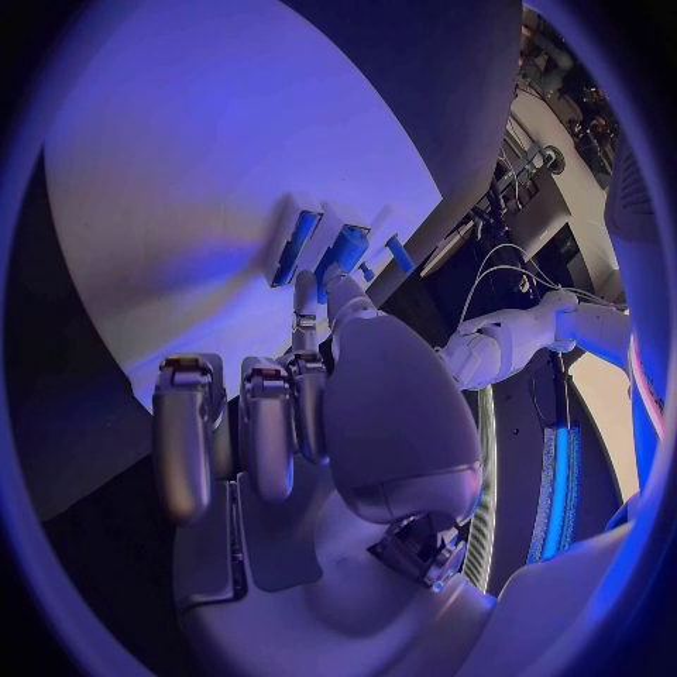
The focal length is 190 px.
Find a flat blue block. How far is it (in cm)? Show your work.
Position in the image: (298, 244)
Opposite edges: (275, 287), (312, 211)
Apparent size = sqrt((312 - 275)**2 + (287 - 211)**2) = 85 px
True size ~ 5.2 cm
Distance = focal length * true size / apparent size = 190 * 5.2 / 85 = 11.6 cm
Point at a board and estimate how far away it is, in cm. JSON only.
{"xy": [213, 169], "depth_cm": 5.6}
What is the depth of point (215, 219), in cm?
7.4
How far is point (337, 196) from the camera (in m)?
0.118
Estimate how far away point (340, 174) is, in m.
0.103
